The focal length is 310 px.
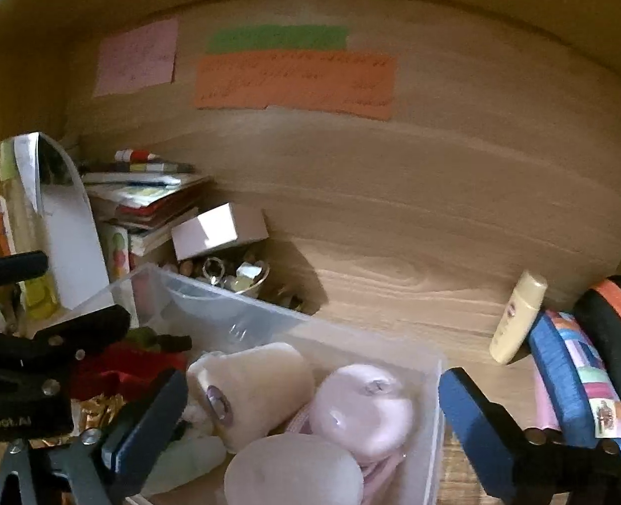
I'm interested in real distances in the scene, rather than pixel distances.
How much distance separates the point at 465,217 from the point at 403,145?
0.093 m

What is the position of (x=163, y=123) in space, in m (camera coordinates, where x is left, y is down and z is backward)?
(0.170, -0.156, -0.311)

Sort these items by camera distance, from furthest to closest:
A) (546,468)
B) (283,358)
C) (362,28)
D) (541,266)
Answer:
(541,266) → (362,28) → (283,358) → (546,468)

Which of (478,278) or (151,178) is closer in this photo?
(151,178)

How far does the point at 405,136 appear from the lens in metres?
0.264

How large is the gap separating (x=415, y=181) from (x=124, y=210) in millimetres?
267

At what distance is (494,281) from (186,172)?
0.359m

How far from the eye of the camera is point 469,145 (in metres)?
0.250

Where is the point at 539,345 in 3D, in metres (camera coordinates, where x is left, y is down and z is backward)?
(-0.225, 0.084, -0.229)

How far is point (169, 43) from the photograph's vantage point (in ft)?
0.883

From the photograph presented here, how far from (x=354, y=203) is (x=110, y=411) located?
0.876 ft

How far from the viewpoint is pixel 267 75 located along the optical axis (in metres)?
0.269

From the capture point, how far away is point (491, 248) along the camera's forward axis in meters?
0.279

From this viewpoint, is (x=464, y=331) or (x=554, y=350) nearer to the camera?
(x=554, y=350)

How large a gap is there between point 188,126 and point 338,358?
0.287 metres

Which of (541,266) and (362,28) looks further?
(541,266)

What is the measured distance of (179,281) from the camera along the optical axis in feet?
0.783

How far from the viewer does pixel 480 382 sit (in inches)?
9.78

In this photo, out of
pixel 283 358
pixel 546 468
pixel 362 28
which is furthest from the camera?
pixel 362 28

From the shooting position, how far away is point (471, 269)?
293 mm

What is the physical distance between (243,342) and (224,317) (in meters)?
0.027

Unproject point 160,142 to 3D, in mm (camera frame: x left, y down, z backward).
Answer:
(178, -136, -321)

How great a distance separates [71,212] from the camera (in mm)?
227
